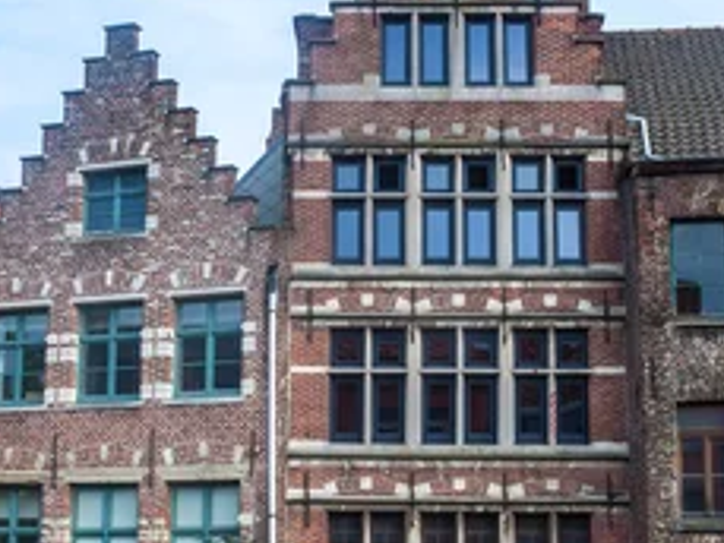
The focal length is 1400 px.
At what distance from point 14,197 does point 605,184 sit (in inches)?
380

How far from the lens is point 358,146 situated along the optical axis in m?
22.1

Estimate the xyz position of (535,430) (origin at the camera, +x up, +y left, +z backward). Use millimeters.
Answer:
(-2434, -2641, -21318)

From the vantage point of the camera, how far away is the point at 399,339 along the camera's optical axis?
21.7m

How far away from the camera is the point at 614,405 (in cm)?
2119

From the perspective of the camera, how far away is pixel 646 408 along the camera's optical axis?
20.5 metres

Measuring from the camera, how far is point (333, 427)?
843 inches

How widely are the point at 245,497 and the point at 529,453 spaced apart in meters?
4.35

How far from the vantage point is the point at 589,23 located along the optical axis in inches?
889

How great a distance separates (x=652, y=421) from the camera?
20438 millimetres

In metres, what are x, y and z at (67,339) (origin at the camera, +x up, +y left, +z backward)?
(-1.10, 4.75, -22.54)

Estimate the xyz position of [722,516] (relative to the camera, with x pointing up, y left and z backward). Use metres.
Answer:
(-3.52, -5.17, -20.12)

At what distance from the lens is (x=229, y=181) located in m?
22.5

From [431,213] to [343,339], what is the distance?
2421 mm

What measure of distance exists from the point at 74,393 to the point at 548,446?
757 centimetres

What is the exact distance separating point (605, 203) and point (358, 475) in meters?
5.64

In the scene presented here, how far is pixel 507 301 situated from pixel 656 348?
2373 mm

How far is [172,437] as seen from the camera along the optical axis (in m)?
21.7
